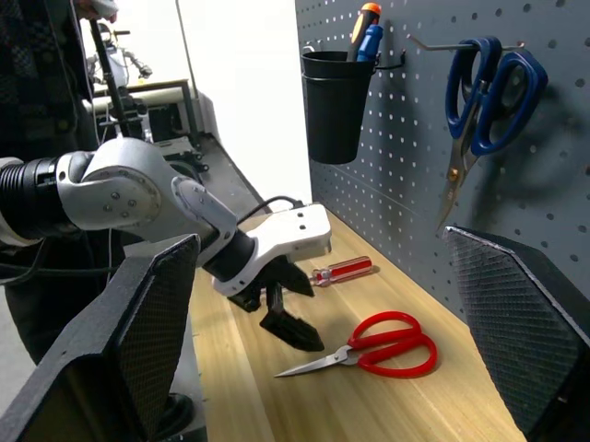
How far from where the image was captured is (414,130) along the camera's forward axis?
16.31 inches

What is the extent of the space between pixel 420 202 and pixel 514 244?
0.387 meters

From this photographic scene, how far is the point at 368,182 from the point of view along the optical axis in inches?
22.20

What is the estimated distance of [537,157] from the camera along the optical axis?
0.913 feet

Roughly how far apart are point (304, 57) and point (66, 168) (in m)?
0.267

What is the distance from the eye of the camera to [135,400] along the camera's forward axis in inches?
2.50

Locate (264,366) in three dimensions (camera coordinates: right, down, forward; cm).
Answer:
(-2.6, 15.6, 38.7)

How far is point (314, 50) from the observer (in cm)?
59.1

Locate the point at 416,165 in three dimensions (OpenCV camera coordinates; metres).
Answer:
(0.152, -0.066, 0.431)

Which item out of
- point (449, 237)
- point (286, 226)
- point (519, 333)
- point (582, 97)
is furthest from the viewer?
point (286, 226)

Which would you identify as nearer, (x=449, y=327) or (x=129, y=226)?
(x=129, y=226)

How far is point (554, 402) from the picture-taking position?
0.063m

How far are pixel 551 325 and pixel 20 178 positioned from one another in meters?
0.309

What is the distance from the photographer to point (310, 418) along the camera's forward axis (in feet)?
1.073

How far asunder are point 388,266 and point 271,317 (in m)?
0.227

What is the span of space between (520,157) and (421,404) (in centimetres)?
22.9

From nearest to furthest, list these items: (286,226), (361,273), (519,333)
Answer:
(519,333)
(286,226)
(361,273)

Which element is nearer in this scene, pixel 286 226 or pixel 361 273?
pixel 286 226

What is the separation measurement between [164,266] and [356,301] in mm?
413

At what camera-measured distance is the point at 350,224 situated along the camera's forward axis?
25.56 inches

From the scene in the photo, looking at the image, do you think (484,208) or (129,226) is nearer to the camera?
(129,226)

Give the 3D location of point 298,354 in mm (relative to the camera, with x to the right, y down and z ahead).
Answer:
(11, 147, 396)

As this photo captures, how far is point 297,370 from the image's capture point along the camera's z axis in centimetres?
37.2
